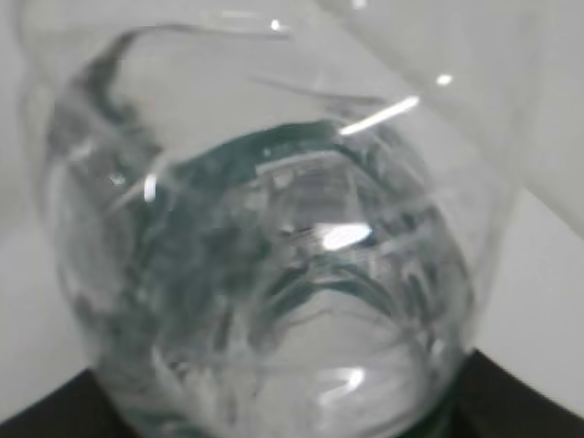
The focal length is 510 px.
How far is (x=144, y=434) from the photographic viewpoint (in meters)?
0.077

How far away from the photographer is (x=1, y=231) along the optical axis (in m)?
0.221

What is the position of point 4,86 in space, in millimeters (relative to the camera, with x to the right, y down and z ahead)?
(-146, -67, 261)

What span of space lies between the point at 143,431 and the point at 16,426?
1.7 centimetres

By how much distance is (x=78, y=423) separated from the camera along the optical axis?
0.068 meters

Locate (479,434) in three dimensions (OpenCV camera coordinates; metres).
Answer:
(0.023, 0.026, 0.065)

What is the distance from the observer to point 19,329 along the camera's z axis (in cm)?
20.5

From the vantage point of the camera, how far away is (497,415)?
6.9 centimetres

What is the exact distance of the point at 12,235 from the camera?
0.729 feet

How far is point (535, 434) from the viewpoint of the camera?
0.212 ft

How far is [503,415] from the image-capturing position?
6.9 cm

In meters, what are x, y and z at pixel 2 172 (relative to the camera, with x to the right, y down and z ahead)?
(-0.131, -0.021, 0.235)

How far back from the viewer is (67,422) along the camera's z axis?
2.70 inches
